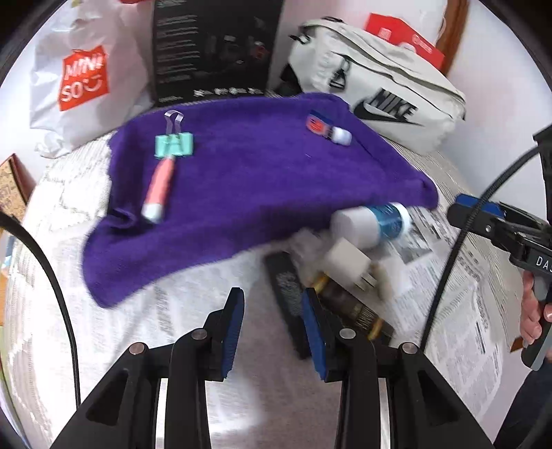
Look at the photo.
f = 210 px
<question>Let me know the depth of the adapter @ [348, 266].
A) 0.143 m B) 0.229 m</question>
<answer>A) 0.143 m</answer>
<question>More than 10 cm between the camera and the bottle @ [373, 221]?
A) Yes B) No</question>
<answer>A) Yes</answer>
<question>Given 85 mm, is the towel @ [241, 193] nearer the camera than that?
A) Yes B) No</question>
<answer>B) No</answer>
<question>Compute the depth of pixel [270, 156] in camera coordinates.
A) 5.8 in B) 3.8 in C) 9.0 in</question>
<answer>C) 9.0 in</answer>
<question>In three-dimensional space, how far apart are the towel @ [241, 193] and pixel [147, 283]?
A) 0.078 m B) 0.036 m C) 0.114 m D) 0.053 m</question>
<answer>C) 0.114 m</answer>
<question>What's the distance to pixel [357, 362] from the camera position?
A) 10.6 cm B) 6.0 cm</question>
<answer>B) 6.0 cm</answer>
